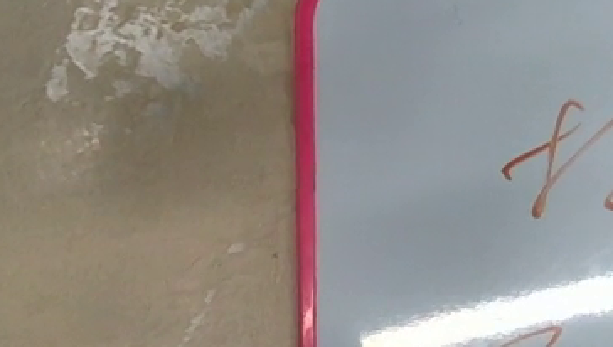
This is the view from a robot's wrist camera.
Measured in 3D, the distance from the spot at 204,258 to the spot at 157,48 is 7.0 cm.
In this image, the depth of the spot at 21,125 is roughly 22.7 cm.
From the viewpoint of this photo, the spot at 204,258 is 24.0 cm away.
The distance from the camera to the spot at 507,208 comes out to 24.6 cm.
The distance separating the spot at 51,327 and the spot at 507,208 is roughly 15.9 cm.
